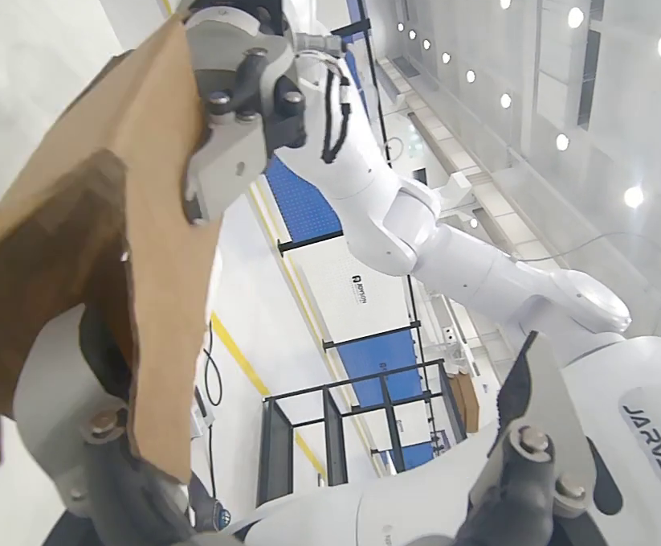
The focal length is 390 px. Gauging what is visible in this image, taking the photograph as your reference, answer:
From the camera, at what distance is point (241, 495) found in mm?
1684

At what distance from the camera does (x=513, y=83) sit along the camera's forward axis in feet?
18.061

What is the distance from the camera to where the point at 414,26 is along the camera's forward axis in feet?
22.405

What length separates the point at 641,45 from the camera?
12.091 ft

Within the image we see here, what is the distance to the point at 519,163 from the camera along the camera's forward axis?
579.4 cm

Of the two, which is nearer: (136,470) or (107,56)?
(136,470)

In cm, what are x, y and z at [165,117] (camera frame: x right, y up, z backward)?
(-4.8, 4.5, -11.5)

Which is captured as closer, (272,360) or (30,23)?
(30,23)

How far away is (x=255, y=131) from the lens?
15.2 centimetres

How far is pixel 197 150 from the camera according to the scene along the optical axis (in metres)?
0.143

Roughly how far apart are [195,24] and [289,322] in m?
3.137

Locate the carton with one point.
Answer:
[69, 247]

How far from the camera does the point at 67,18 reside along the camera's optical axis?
15.94 inches

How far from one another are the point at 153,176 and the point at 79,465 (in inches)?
2.79

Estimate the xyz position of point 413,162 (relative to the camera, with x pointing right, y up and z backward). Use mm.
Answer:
(1348, 1795, -6479)

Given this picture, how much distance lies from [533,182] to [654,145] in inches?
70.32

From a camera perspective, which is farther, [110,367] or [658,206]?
[658,206]

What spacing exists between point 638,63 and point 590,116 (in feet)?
2.571
